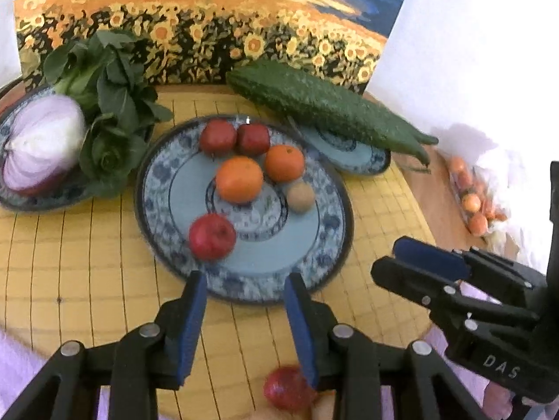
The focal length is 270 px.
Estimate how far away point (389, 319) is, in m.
0.19
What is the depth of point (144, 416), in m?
0.04
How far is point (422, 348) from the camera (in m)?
0.06
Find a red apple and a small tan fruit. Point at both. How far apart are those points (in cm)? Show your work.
Red apple: at (212, 237), depth ≈ 16.1 cm
Small tan fruit: at (301, 197), depth ≈ 20.7 cm
Offset across the image ≈ 6.9 cm
Depth offset = 20.7 − 16.1 = 4.6 cm
Total distance = √(offset across the image² + depth offset²) = √(6.9² + 4.6²) = 8.3 cm
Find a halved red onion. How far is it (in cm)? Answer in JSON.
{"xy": [44, 144], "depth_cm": 14.3}
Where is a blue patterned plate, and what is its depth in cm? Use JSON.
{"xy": [298, 249], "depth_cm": 20.2}
